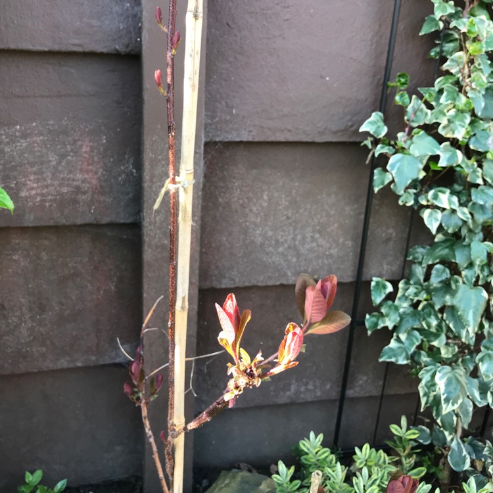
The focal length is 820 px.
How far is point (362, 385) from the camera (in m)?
1.398
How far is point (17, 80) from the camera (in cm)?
110.6
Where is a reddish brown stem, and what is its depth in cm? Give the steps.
Pixel: (205, 415)
Edge pixels: (175, 436), (226, 400)
Apparent size = sqrt((226 - 175)^2 + (436 - 400)^2) = 62 px
Actual size ≈ 6.8 cm
Depth = focal length * actual size / apparent size = 820 * 6.8 / 62 = 89.9 cm
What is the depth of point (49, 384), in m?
1.272
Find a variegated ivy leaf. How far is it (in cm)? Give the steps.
Pixel: (451, 387)
Edge pixels: (450, 367), (452, 410)
Apparent size = sqrt((452 - 450)^2 + (410 - 367)^2) = 43 px
Actual size ≈ 6.4 cm
Depth = focal length * actual size / apparent size = 820 * 6.4 / 43 = 122.0 cm
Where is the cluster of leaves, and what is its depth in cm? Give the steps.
Pixel: (293, 333)
Edge pixels: (227, 370), (336, 286)
Apparent size = sqrt((336 - 227)^2 + (370 - 286)^2) = 138 px
Actual size ≈ 14.4 cm
Depth = focal length * actual size / apparent size = 820 * 14.4 / 138 = 85.6 cm
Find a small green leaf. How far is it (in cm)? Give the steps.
Pixel: (470, 305)
Edge pixels: (468, 286), (472, 331)
Apparent size = sqrt((472 - 468)^2 + (331 - 286)^2) = 45 px
Actual size ≈ 6.7 cm
Depth = focal length * actual size / apparent size = 820 * 6.7 / 45 = 122.1 cm
